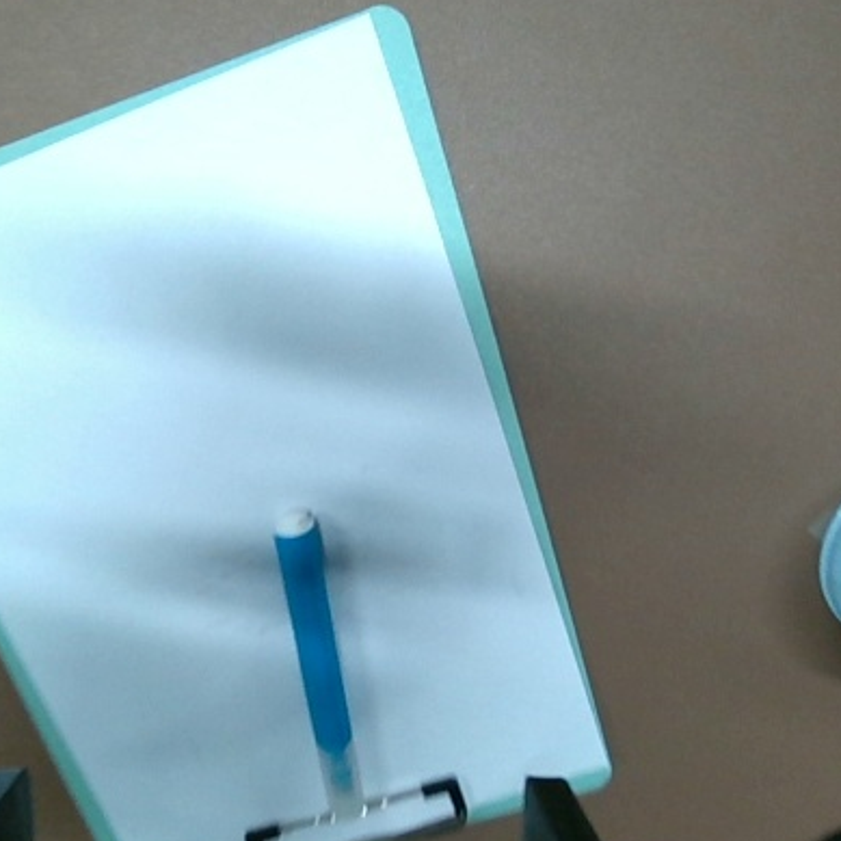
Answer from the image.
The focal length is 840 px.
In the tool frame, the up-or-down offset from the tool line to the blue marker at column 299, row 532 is 1 in up.
